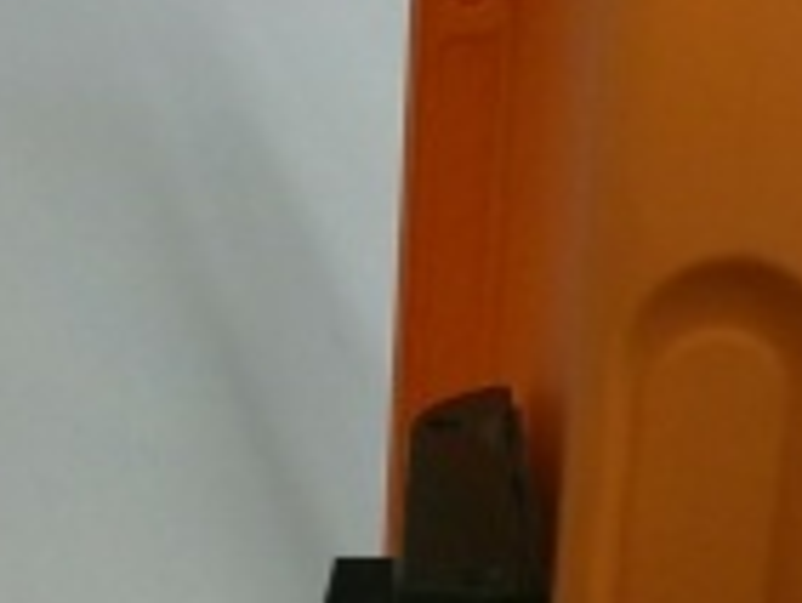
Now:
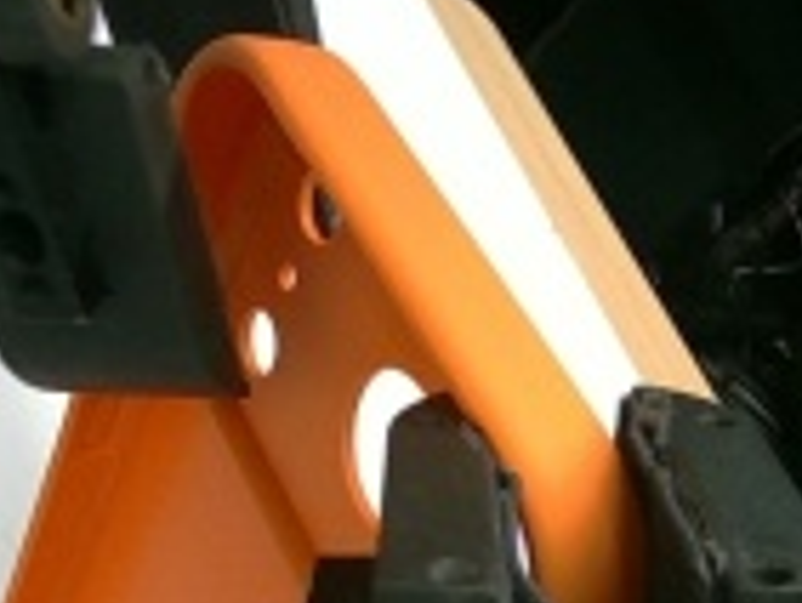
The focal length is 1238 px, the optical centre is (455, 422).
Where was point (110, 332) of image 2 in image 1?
moved
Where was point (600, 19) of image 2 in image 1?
out of view
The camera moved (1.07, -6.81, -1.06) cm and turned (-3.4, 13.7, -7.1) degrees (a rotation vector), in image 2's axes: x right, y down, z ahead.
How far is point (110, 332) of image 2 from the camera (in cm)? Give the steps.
Same point in image 1: it moved, so can't triangulate
Depth ≈ 10.7 cm
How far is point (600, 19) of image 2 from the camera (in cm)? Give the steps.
Same point in image 1: out of view, so can't triangulate
Depth ≈ 159.3 cm
